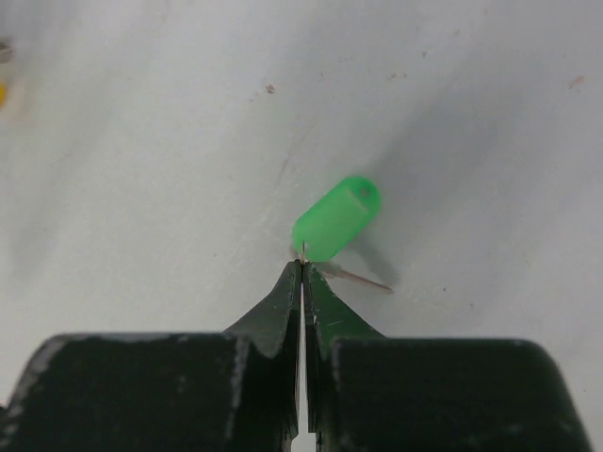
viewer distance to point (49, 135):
200 millimeters
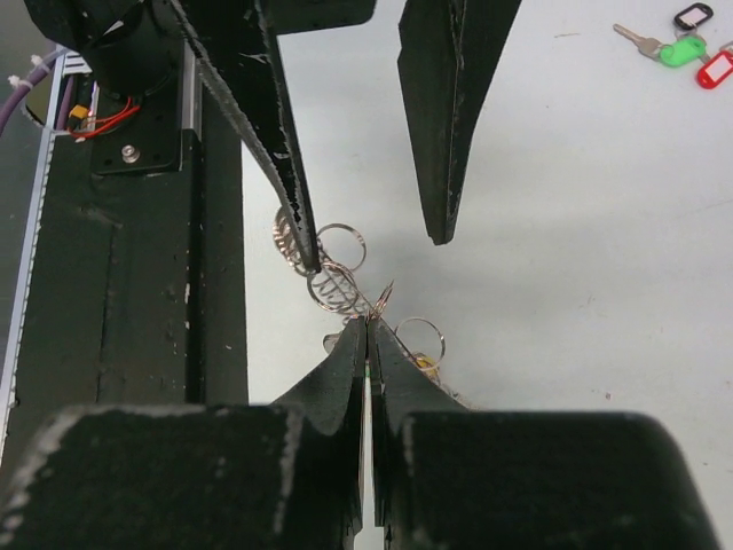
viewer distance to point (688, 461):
293 millimeters
